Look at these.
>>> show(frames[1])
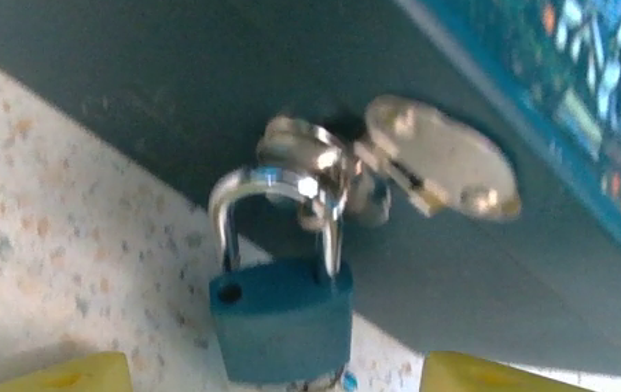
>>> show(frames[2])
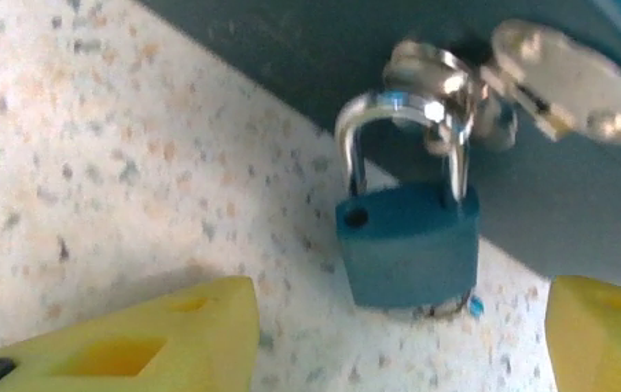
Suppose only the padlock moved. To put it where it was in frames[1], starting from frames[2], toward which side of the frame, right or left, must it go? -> left
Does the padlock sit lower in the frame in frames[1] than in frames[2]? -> yes
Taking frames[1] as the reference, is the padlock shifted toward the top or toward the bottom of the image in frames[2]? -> toward the top
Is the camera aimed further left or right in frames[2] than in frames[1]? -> left
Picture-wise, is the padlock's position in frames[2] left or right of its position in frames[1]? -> right
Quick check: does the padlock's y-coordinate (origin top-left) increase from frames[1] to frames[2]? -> no
